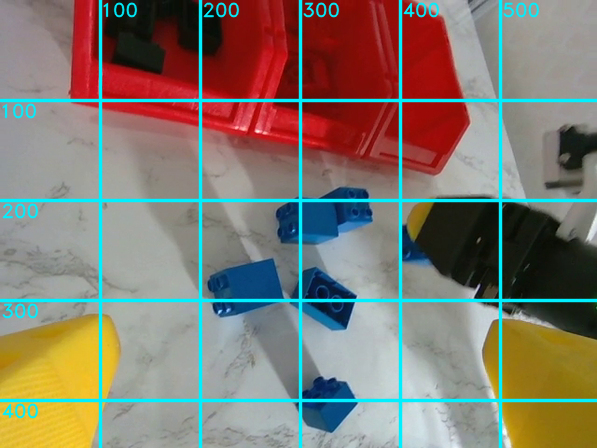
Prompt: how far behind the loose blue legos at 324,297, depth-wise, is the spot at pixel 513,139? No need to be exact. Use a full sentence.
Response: The depth gap between the loose blue legos at 324,297 and the farther spot at pixel 513,139 is 14 inches.

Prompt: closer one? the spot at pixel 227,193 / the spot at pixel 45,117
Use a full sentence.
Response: Comparing the spot at pixel 227,193 with the spot at pixel 45,117, the nearer to the camera is the spot at pixel 45,117.

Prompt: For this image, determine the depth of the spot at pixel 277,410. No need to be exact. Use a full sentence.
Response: The spot at pixel 277,410 appears at a camera distance of 11 inches.

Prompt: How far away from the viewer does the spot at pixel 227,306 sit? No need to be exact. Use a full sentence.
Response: The z-distance from the camera to the spot at pixel 227,306 is 10 inches.

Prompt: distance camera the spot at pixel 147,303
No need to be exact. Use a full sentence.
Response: From the lens, the spot at pixel 147,303 is about 9 inches away.

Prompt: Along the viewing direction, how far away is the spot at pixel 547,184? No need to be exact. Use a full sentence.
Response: The camera depth at the spot at pixel 547,184 is 9 inches.

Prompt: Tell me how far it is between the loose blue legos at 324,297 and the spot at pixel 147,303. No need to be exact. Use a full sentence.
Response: The actual distance between the loose blue legos at 324,297 and the spot at pixel 147,303 is close to 5 inches.

